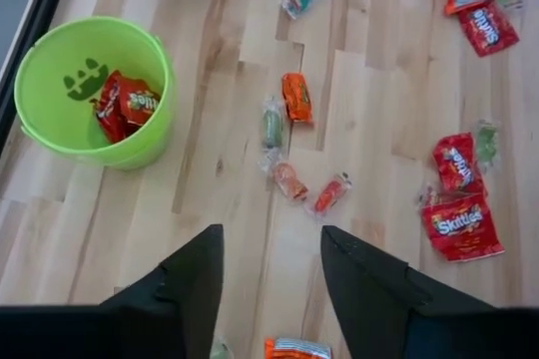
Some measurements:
In the camera image, which one lacks the other on its left side: the orange packet at column 293, row 81 or the red candy packet at column 453, row 153? -> The orange packet.
Would the orange packet at column 293, row 81 have to shift left in the image to move horizontally toward the green cup at column 98, row 45? -> Yes.
After releasing the green cup at column 98, row 45, which way in the camera image should the wrist move to get to the red candy packet at column 453, row 153, right or left? -> Right.
